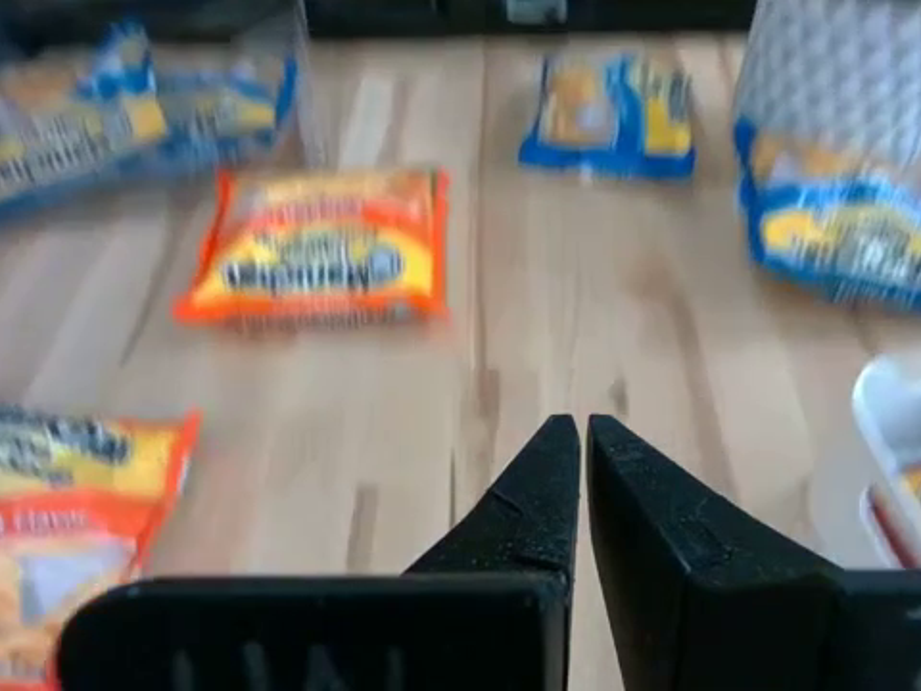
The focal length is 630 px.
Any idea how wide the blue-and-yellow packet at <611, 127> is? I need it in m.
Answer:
Around 0.097 metres, I'd say.
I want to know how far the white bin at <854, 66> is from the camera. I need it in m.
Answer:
Around 0.347 metres.
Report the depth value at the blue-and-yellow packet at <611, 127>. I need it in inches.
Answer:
15.9 inches from the camera.
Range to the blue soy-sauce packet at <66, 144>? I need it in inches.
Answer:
Maybe 14.7 inches.
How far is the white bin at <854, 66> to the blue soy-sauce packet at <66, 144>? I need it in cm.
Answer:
~46.3 centimetres
